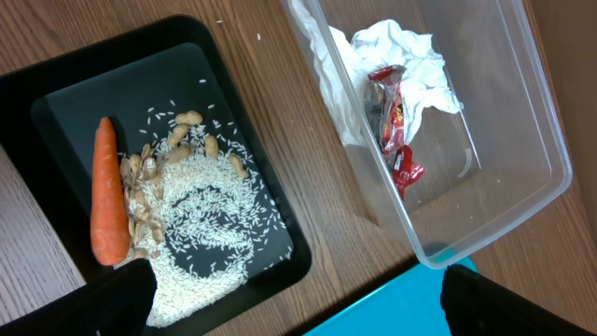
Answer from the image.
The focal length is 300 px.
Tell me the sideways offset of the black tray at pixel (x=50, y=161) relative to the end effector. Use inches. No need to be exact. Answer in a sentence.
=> The sideways correction needed to align the end effector with the black tray at pixel (x=50, y=161) is 9 inches to the left.
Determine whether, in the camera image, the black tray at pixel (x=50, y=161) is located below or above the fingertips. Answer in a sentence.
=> The black tray at pixel (x=50, y=161) appears above the fingertips in the camera image.
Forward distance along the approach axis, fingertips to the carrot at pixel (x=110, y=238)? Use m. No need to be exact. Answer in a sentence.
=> The along-axis distance from the fingertips to the carrot at pixel (x=110, y=238) works out to 0.14 metres.
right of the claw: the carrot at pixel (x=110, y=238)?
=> No
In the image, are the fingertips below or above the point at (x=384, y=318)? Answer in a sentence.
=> The fingertips appear above the point at (x=384, y=318) in the image.
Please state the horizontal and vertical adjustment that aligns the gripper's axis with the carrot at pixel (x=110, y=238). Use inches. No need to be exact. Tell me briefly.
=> Shift 7 inches to the left and 4 inches down.
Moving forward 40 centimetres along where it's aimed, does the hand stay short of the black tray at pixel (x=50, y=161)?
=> No
